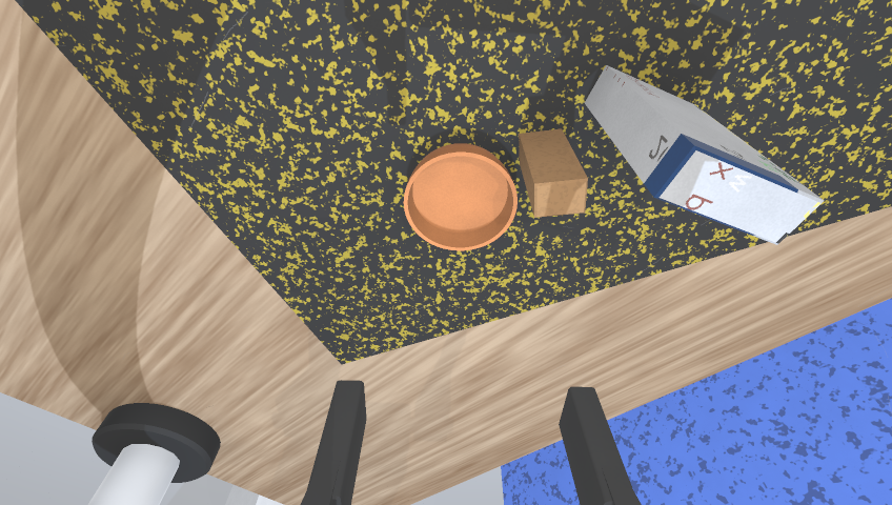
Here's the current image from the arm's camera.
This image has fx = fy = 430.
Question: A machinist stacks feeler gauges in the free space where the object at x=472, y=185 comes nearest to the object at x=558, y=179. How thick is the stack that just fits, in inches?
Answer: 0.2

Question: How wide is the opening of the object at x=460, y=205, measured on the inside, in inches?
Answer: 2.0

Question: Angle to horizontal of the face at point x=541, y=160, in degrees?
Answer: 90

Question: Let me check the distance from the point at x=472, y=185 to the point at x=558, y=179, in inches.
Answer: 2.3

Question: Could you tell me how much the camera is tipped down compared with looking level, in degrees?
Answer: 53

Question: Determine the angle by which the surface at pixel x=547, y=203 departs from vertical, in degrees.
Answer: 90

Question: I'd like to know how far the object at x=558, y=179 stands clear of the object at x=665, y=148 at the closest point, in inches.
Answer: 0.6

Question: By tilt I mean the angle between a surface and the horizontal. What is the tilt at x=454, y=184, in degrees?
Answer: 0

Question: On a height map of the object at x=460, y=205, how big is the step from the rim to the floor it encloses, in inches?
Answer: 0.5

